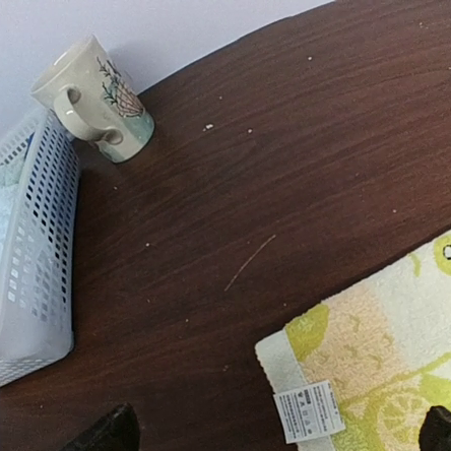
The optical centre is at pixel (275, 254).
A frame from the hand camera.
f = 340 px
What would the camera-frame (x forward, y left, z up) coordinates of the cream mug be, in cm, if you shifted the origin to the gripper's fingertips? (18.0, 19.1, 21.7)
